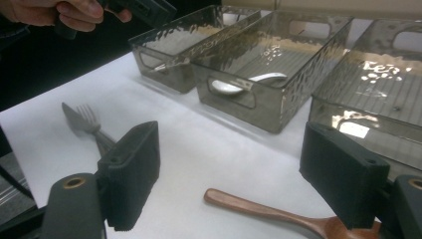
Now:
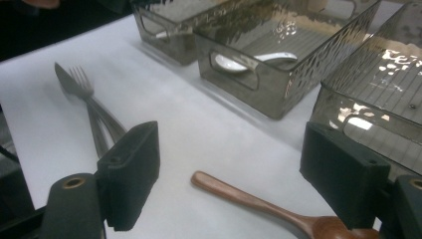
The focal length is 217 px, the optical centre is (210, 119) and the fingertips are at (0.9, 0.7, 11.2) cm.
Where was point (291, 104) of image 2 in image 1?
[287, 117]
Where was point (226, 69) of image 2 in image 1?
[223, 92]
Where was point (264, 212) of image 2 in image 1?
[277, 220]
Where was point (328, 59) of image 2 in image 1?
[315, 74]
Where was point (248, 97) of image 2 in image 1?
[247, 115]
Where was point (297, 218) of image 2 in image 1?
[308, 222]
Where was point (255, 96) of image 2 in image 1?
[253, 114]
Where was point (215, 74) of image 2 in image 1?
[214, 98]
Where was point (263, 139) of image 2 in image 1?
[266, 153]
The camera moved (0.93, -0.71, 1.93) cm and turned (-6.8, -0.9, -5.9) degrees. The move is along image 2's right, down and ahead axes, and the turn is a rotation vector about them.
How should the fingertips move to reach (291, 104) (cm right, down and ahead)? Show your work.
In image 1: (287, 117)
Lens distortion: small
With the camera's turn undone = (287, 117) rotated by (6.8, 0.9, 5.9) degrees = (292, 99)
Shift in y = 99 − 104 = -5 px, too small to triangulate
Estimated depth ≈ 27.0 cm
Right of the camera ≈ 10.0 cm
Down from the camera ≈ -2.0 cm
Offset = (right, down, depth) − fingertips = (10.0, -2.0, 27.0) − (0.9, 0.7, 11.2) = (9.1, -2.7, 15.8) cm
Would closing now pinch that exact spot? no
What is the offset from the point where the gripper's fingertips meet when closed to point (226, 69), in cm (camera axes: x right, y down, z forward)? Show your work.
In image 1: (223, 92)
Lens distortion: small
With the camera's turn undone = (223, 92) rotated by (6.8, 0.9, 5.9) degrees = (231, 67)
Shift in x = 231 − 226 = 5 px, too small to triangulate
Estimated depth ≈ 32.8 cm
Right of the camera = (x − centre x) × depth ÷ focal length = (226 − 210) × 32.8 ÷ 217 = 2.4 cm
Down from the camera = (y − centre y) × depth ÷ focal length = (69 − 119) × 32.8 ÷ 217 = -7.6 cm
Offset = (right, down, depth) − fingertips = (2.4, -7.6, 32.8) − (0.9, 0.7, 11.2) = (1.5, -8.3, 21.6) cm
Would closing now pinch that exact spot? no
